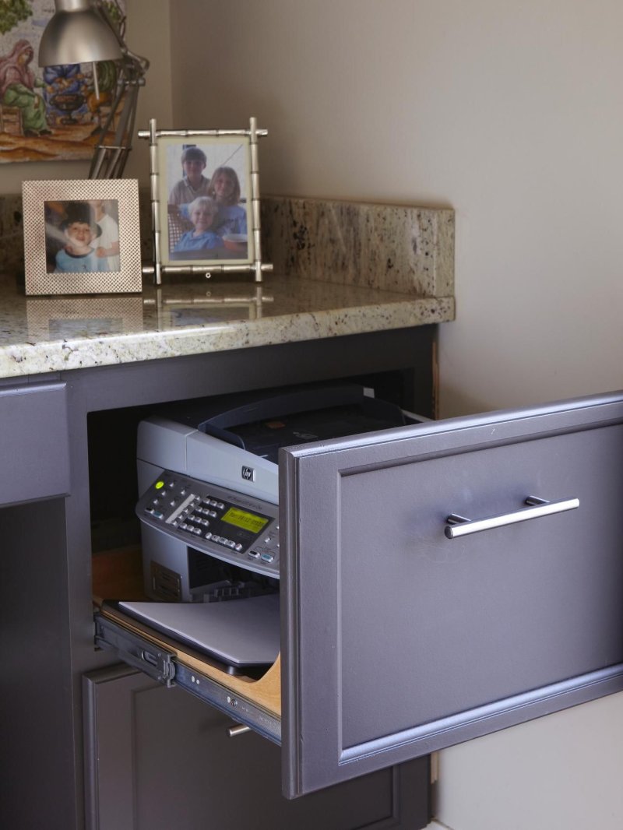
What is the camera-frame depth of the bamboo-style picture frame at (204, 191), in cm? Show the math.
Edges: (255, 118), (256, 282)
True size across the line of sight ≈ 21.0 cm
Size in the image = √((256 - 255)² + (282 - 118)²) = 164 px
Focal length ≈ 1850 px
Depth = focal length · true size / size in the image = 1850 · 21.0 / 164 = 236.9 cm
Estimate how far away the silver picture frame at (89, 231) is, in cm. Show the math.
Edges: (23, 236), (140, 236)
True size across the line of sight ≈ 14.6 cm
Size in the image = 140 - 23 = 117 px
Depth = focal length · true size / size in the image = 1850 · 14.6 / 117 = 230.9 cm
